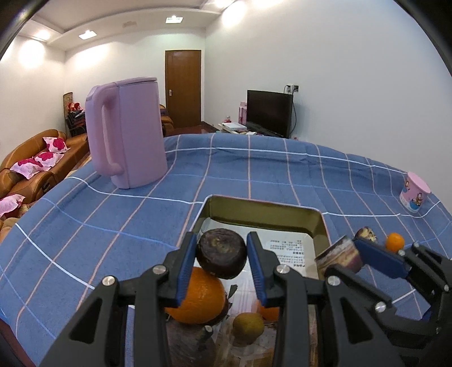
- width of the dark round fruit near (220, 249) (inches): 1.3
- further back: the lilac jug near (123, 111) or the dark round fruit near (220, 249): lilac jug
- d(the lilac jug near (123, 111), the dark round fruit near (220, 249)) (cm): 27.8
